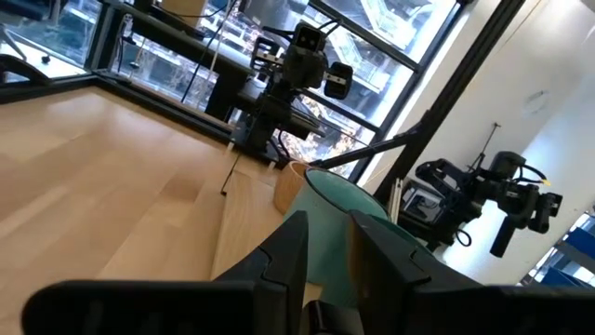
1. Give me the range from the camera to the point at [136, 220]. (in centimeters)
34.9 centimeters.
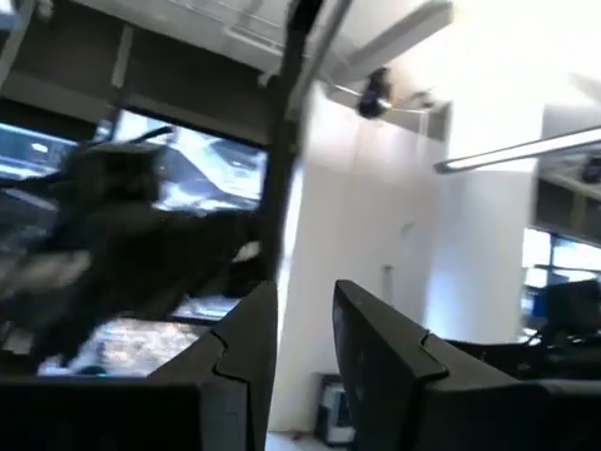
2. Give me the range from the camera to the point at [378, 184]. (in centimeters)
344.3 centimeters.
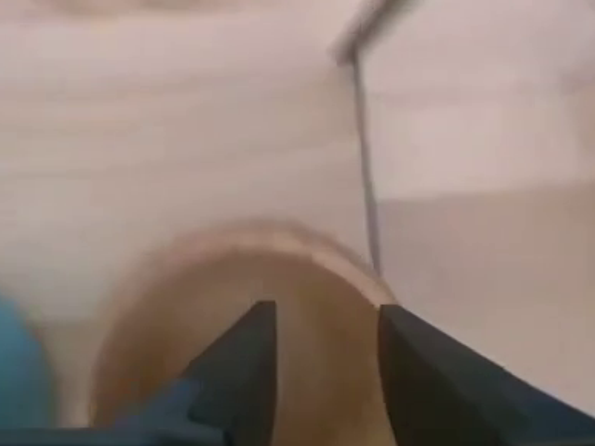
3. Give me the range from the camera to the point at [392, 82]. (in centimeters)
24.0 centimeters.
